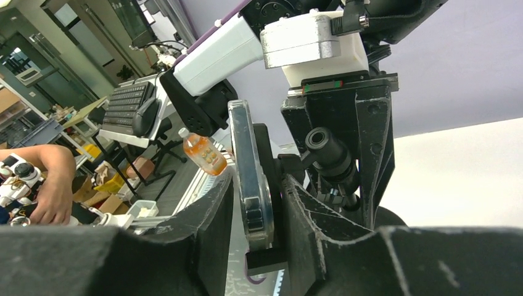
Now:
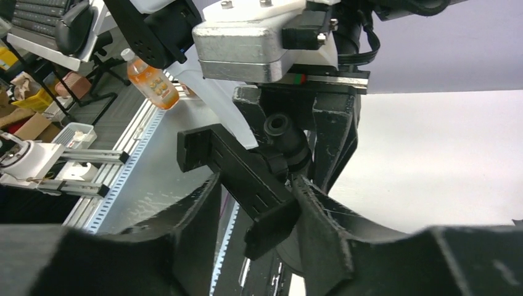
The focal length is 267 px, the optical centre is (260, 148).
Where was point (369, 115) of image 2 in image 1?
[404, 157]
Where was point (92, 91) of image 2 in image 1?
[155, 171]
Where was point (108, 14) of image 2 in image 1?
[169, 103]
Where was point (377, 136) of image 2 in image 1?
[416, 175]
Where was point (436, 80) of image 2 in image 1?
[470, 114]
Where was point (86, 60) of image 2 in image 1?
[152, 139]
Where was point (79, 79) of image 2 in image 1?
[145, 162]
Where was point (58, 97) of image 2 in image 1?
[128, 179]
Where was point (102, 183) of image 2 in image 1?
hidden
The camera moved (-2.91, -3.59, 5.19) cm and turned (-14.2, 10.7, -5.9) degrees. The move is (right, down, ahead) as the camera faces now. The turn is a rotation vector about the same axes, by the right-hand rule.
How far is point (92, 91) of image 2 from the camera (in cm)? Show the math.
In image 1: (155, 171)
Lens distortion: small
Without the rotation = (155, 171) rotated by (14.2, -10.7, 5.9) degrees = (91, 88)
Disparity in y = 88 − 91 = -3 px, too small to triangulate
Estimated depth ≈ 266.2 cm
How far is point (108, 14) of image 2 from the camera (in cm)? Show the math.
In image 1: (169, 103)
Lens distortion: small
Without the rotation = (169, 103) rotated by (14.2, -10.7, 5.9) degrees = (108, 8)
Disparity in y = 8 − 14 = -6 px, too small to triangulate
Estimated depth ≈ 47.2 cm
